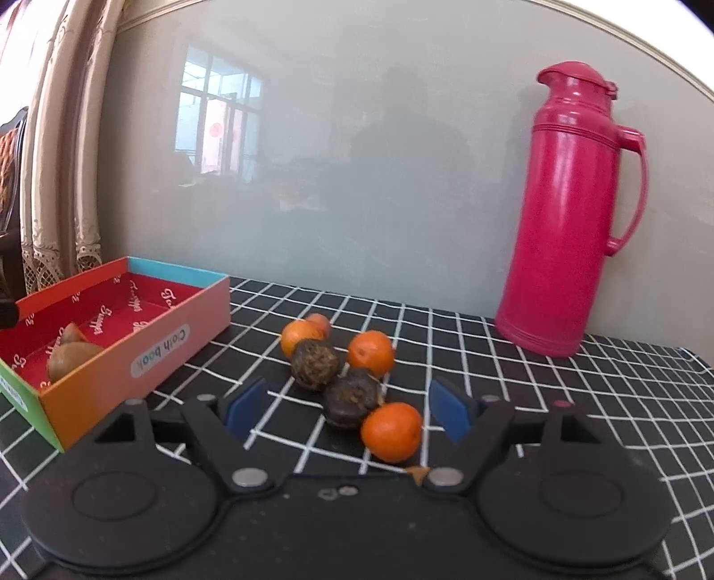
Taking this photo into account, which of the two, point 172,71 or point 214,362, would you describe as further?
point 172,71

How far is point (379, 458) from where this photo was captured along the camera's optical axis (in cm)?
20.6

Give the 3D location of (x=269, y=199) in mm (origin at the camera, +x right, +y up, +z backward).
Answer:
(-127, 165, -498)

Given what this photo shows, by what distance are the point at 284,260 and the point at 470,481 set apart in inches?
19.65

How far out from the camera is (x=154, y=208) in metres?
0.544

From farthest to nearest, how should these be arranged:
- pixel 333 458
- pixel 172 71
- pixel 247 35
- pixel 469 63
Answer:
pixel 172 71, pixel 247 35, pixel 469 63, pixel 333 458

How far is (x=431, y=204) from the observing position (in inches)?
17.83

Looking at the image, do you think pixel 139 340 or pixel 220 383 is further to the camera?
pixel 220 383

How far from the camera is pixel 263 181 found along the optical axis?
1.605 feet

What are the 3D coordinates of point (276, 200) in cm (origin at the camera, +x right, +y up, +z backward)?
(-11.5, 16.2, -49.6)

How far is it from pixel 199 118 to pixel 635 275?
0.799m

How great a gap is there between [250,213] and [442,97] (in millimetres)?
348

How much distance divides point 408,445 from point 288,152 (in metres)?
0.442

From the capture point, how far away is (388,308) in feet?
1.484

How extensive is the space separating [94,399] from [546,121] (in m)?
0.517

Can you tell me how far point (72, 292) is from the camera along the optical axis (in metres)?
0.274

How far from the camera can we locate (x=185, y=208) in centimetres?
53.1

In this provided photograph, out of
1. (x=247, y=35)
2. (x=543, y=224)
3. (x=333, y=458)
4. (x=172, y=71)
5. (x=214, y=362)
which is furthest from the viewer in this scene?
(x=172, y=71)

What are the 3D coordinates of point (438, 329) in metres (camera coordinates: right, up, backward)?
(0.111, -0.032, -0.408)

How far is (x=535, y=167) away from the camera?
34.2 cm

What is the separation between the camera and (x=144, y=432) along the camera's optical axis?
0.221ft

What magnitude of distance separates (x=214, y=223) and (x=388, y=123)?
32.9cm

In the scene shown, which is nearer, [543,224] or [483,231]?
[543,224]
